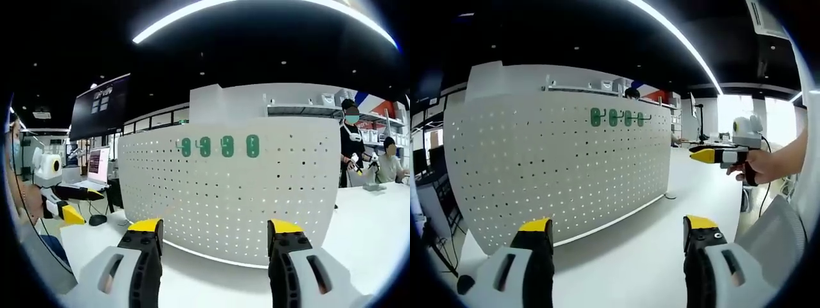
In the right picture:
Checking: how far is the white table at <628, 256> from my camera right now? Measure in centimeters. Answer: about 26.2cm
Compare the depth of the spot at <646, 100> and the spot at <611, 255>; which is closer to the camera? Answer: the spot at <611, 255>
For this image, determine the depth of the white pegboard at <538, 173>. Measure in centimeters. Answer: about 24.4cm
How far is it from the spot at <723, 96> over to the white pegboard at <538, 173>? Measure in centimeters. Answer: about 617.8cm
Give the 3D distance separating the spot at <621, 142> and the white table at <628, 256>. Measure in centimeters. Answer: about 29.6cm
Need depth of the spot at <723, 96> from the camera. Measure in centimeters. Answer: about 376.9cm
